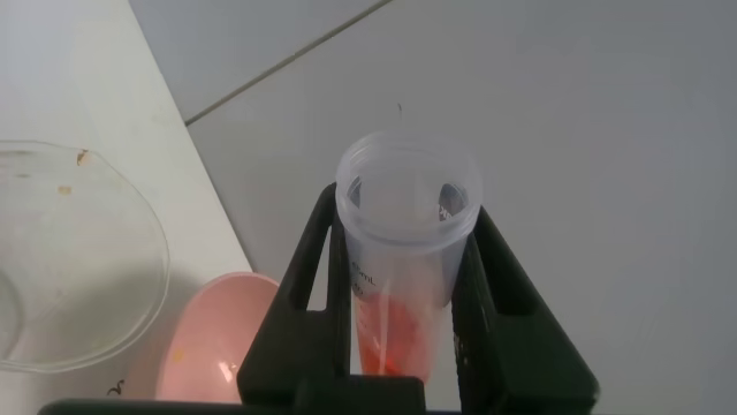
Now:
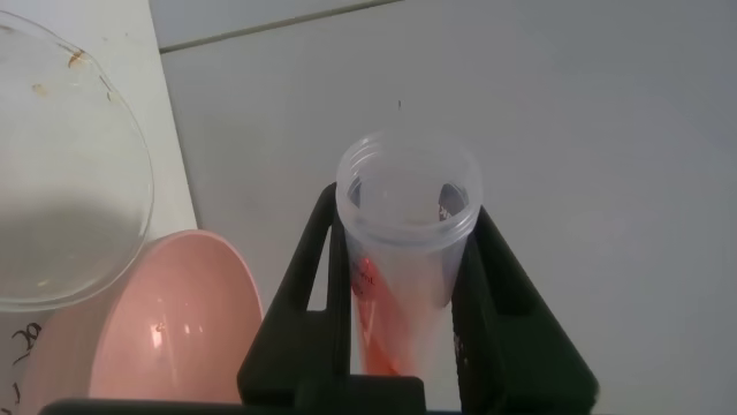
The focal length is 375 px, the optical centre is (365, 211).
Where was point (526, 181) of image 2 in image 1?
[548, 147]
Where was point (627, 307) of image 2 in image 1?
[705, 254]
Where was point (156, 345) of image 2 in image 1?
[228, 380]
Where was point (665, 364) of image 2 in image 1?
out of view
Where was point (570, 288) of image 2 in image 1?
[630, 248]
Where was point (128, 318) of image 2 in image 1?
[197, 361]
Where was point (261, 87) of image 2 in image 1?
[273, 128]
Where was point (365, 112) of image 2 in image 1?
[369, 124]
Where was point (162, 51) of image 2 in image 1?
[186, 121]
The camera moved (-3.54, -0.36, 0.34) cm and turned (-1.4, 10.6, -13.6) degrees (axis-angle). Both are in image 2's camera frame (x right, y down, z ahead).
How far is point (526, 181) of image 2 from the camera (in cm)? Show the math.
Same point in image 1: (548, 147)
Lens distortion: small
Corrected for the turn = (548, 147) rotated by (1.4, -10.6, 13.6) degrees = (479, 176)
Parallax in x = 479 - 526 = -47 px
Pixels from centre = 479 - 365 = 114 px
Depth = (focal length * move right - pixels from centre * move ahead) / parallax = (375 * (-3.54) - 114 * 0.34) / (-47) = (-1327.5 - 38.76) / (-47) = -1366.26 / (-47) = 29.1 cm
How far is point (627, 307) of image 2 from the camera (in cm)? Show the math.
Same point in image 1: (705, 254)
Lens distortion: small
Corrected for the turn = (705, 254) rotated by (1.4, -10.6, 13.6) degrees = (580, 301)
Parallax in x = 580 - 627 = -47 px
Pixels from centre = 580 - 365 = 215 px
Depth = (focal length * move right - pixels from centre * move ahead) / parallax = (375 * (-3.54) - 215 * 0.34) / (-47) = (-1327.5 - 73.1) / (-47) = -1400.6 / (-47) = 29.8 cm
